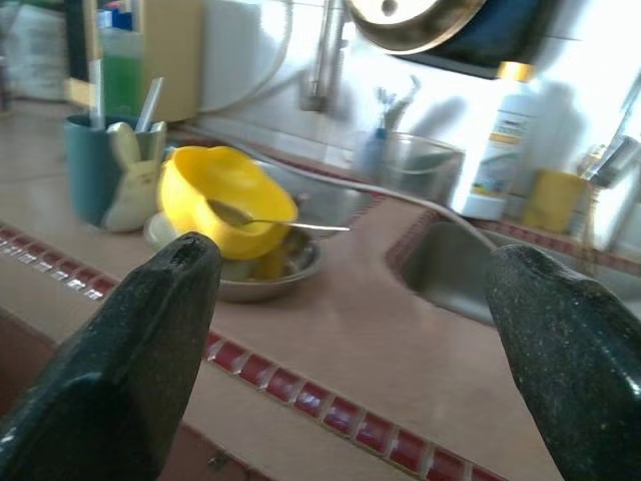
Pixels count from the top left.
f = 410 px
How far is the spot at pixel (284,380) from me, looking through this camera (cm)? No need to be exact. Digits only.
24
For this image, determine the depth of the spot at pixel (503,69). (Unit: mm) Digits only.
582
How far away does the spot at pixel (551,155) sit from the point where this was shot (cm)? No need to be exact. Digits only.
64
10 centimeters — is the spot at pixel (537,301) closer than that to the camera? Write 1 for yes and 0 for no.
1
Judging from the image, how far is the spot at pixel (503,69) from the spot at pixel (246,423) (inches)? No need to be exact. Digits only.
23
